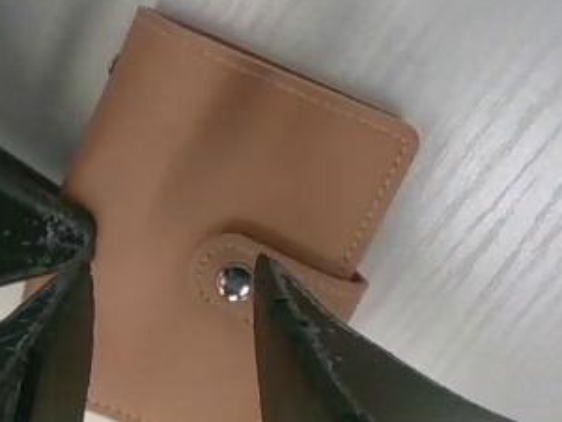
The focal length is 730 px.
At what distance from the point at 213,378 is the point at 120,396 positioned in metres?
0.027

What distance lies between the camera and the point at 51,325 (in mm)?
103

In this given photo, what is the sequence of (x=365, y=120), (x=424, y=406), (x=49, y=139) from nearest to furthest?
(x=424, y=406) → (x=365, y=120) → (x=49, y=139)

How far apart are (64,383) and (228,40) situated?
0.106 m

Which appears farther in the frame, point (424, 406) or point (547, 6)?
point (547, 6)

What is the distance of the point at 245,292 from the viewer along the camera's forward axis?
0.623 feet

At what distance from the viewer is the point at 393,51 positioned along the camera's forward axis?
0.609ft

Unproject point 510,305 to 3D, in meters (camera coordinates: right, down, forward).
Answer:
(0.060, 0.025, 0.202)

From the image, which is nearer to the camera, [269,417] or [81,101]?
[269,417]

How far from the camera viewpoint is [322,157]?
180 millimetres

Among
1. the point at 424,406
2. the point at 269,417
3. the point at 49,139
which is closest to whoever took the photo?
the point at 424,406

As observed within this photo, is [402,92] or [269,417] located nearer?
[269,417]

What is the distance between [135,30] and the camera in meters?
0.178

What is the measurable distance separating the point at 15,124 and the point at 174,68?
0.053 meters

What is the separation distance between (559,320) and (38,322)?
0.479 ft

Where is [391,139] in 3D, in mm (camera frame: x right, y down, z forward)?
(26, -17, 179)

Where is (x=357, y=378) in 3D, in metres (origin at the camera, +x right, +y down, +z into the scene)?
(0.009, 0.020, 0.090)

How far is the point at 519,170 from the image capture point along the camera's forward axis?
0.192 m

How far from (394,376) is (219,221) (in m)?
0.101

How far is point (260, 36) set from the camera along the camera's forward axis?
0.614ft

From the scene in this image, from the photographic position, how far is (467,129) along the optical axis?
190mm

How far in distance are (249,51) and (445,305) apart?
0.281ft

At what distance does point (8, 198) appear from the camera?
0.165 metres
